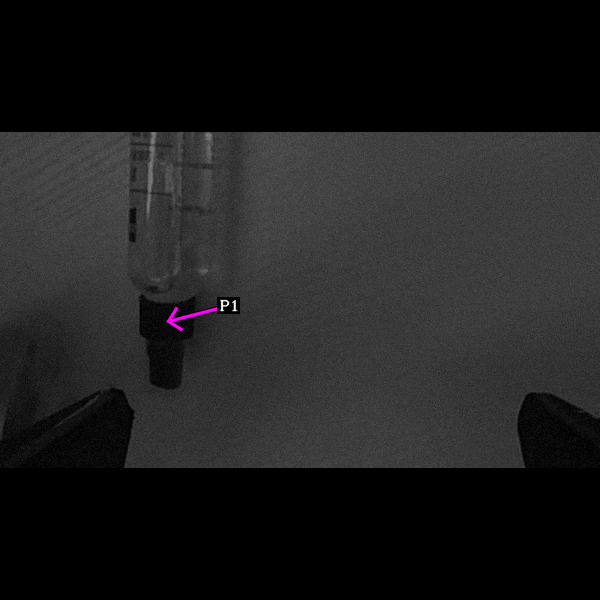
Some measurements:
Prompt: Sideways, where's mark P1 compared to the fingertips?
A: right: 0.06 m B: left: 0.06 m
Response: B

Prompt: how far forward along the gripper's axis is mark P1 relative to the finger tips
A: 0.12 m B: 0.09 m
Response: B

